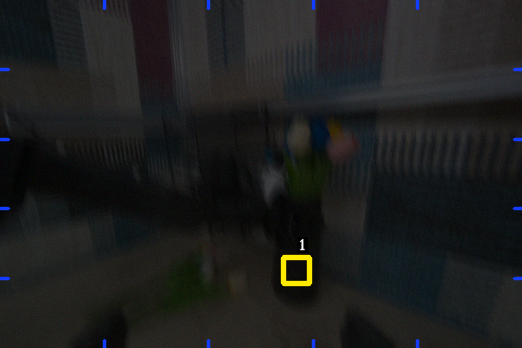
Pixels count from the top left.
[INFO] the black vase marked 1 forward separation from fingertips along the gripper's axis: 0.274 metres
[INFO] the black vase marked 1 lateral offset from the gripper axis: 0.128 metres right
